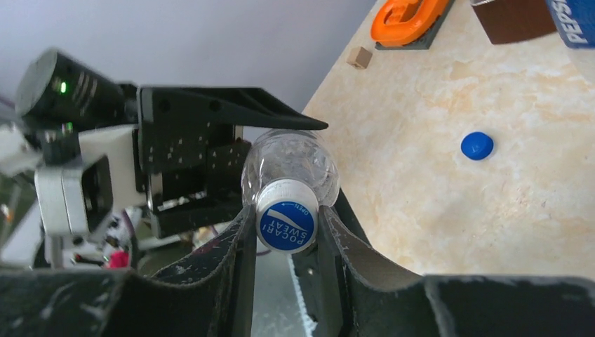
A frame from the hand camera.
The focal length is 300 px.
am i left of the blue cap at <478, 143>
Options: Yes | No
Yes
Quick sanity check: is the labelled bottle at <285, 193> closer than 0.036 metres to the end effector tips?
Options: Yes | No
Yes
Along the approach direction, how far must the gripper still advance to reach the blue cap at <478, 143>?
Options: 0.26 metres | 0.09 metres | 0.15 metres
0.15 metres
